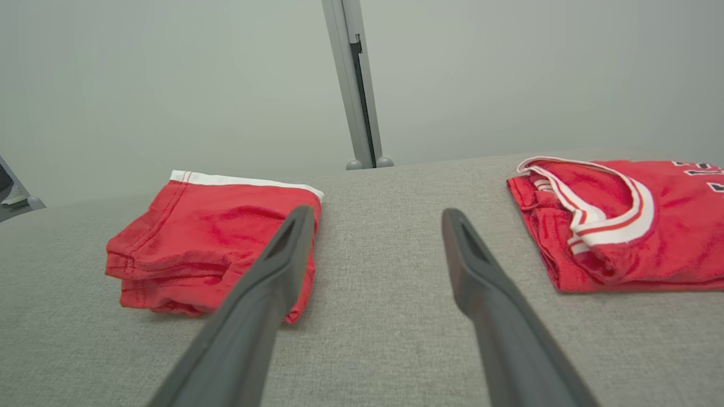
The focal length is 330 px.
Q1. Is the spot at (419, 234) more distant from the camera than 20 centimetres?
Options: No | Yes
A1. Yes

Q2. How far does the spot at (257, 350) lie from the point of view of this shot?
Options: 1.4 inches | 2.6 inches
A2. 2.6 inches

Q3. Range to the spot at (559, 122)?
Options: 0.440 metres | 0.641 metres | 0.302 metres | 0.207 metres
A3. 0.641 metres

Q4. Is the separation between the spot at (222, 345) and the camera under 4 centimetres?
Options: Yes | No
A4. No

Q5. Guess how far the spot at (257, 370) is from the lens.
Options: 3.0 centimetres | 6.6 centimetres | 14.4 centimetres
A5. 6.6 centimetres

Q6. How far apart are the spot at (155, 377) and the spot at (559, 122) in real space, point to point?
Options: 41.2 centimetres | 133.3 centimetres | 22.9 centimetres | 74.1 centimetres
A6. 74.1 centimetres

